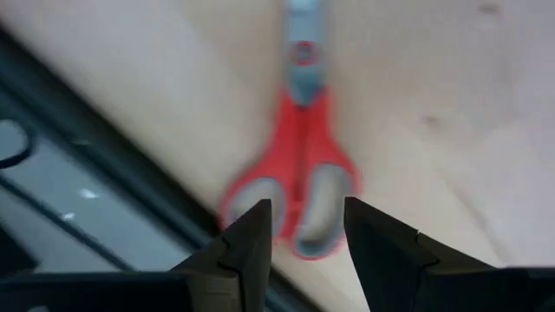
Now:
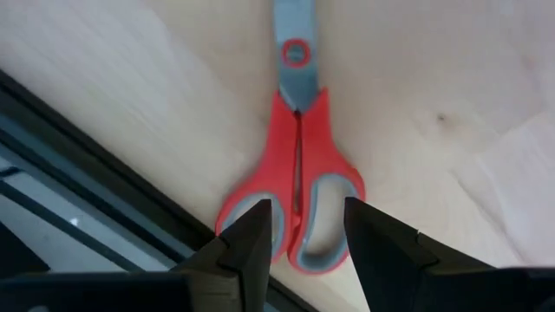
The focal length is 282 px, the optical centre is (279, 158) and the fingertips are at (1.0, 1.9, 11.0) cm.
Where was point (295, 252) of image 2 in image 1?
[293, 237]
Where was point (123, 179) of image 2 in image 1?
[136, 161]
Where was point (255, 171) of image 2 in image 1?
[259, 159]
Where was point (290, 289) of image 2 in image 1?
[287, 275]
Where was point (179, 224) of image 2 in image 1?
[186, 204]
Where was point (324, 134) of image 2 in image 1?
[325, 129]
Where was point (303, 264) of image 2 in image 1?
[300, 249]
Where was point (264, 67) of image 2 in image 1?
[273, 64]
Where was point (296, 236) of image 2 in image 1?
[294, 221]
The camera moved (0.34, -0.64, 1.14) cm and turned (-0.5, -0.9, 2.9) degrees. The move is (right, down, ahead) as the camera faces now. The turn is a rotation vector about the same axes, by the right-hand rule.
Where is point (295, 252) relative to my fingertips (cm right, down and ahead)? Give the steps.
In image 1: (293, 237)
Lens distortion: small
Without the rotation = (293, 237) rotated by (0.5, 0.9, -2.9) degrees = (301, 234)
Parallax in y = 234 − 252 = -18 px
Pixels from centre = 234 − 158 = 76 px
Depth = (focal length × move down − pixels from centre × move ahead) ÷ parallax = (282 × (-0.64) − 76 × 1.14) ÷ (-18) = (-180.48 − 86.64) ÷ (-18) = -267.12 ÷ (-18) = 14.8 cm
Right of the camera = (x − centre x) × depth ÷ focal length = (295 − 279) × 14.8 ÷ 282 = 0.8 cm
Down from the camera = (y − centre y) × depth ÷ focal length = (252 − 158) × 14.8 ÷ 282 = 4.9 cm
Offset = (right, down, depth) − fingertips = (0.8, 4.9, 14.8) − (1.0, 1.9, 11.0) = (-0.2, 3.0, 3.8) cm
Would the fingertips close on that exact spot? no
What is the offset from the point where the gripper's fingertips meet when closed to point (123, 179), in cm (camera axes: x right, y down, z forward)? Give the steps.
In image 1: (136, 161)
Lens distortion: small
Without the rotation = (136, 161) rotated by (0.5, 0.9, -2.9) degrees = (142, 166)
Parallax in x = 142 − 123 = 19 px
Pixels from centre = 142 − 279 = -137 px
Depth = (focal length × move right − pixels from centre × move ahead) ÷ parallax = (282 × 0.34 − (-137) × 1.14) ÷ 19 = (95.88 − (-156.18)) ÷ 19 = 252.06 ÷ 19 = 13.3 cm
Right of the camera = (x − centre x) × depth ÷ focal length = (123 − 279) × 13.3 ÷ 282 = -7.4 cm
Down from the camera = (y − centre y) × depth ÷ focal length = (179 − 158) × 13.3 ÷ 282 = 1.0 cm
Offset = (right, down, depth) − fingertips = (-7.4, 1.0, 13.3) − (1.0, 1.9, 11.0) = (-8.4, -0.9, 2.3) cm
Would the fingertips close on that exact spot? no
